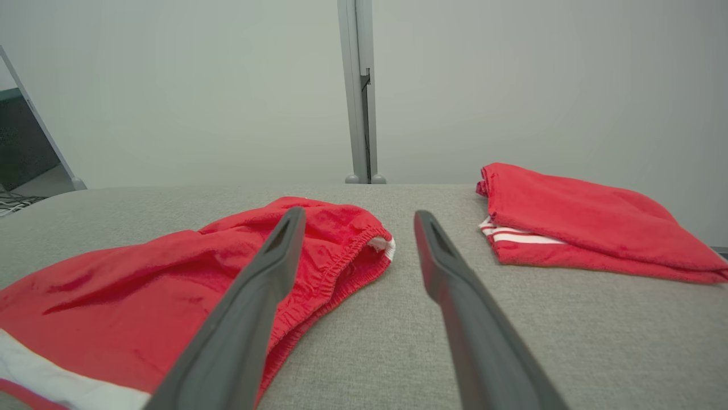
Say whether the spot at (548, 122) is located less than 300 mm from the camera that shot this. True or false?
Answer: False
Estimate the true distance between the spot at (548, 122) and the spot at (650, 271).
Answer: 468 mm
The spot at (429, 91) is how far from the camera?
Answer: 617 mm
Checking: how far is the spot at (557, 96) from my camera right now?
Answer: 582 mm
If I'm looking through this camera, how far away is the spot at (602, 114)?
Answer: 583 mm
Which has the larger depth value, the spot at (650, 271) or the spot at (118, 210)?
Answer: The spot at (118, 210)
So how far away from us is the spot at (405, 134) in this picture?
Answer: 674 mm
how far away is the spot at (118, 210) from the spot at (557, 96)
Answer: 842 mm
